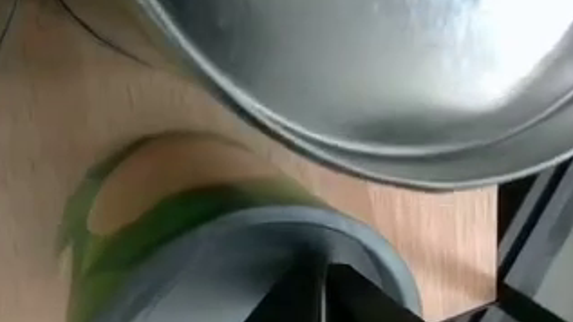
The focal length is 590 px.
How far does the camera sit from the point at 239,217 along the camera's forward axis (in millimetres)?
108

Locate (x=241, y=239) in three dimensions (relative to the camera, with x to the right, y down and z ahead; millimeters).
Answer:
(-8, 15, 109)

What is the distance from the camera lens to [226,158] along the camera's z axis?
14.2 centimetres

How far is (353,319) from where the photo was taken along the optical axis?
81mm

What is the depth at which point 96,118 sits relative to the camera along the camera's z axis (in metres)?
0.139

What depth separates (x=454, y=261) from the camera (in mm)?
199

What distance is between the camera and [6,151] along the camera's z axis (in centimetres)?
13.2

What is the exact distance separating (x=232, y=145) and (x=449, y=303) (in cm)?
10.0

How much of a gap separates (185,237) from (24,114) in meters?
0.055

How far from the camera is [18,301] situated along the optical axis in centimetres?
14.0

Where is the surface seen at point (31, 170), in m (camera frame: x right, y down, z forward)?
(-0.059, 0.002, 0.135)

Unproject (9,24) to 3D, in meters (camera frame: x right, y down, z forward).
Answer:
(-0.060, -0.029, 0.128)

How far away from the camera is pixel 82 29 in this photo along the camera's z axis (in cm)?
13.4

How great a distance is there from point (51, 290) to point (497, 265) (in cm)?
15.1

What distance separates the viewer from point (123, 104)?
0.463 ft
